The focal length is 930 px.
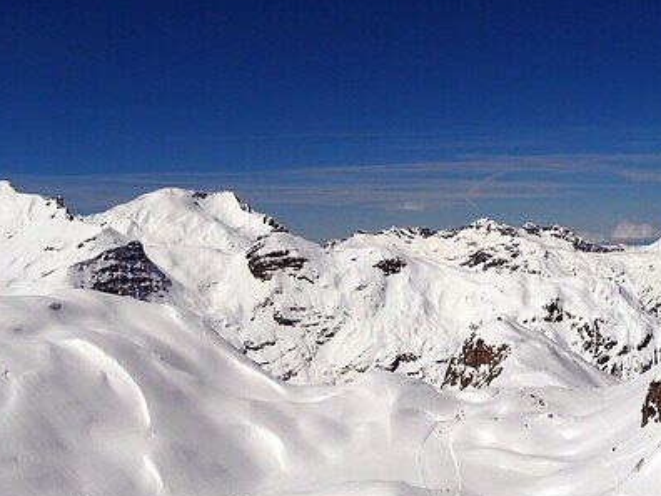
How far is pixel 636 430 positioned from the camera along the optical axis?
60041mm

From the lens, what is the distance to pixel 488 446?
75.8 meters

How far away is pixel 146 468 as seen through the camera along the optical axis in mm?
65657

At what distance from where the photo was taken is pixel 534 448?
2815 inches

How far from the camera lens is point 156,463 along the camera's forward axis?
6656 cm

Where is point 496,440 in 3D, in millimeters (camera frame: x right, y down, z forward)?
(14360, 16533, 77630)

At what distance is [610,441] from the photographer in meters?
62.8

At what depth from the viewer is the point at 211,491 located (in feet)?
216

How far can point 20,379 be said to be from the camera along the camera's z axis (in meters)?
70.2

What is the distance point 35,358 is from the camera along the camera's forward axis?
74.7 meters
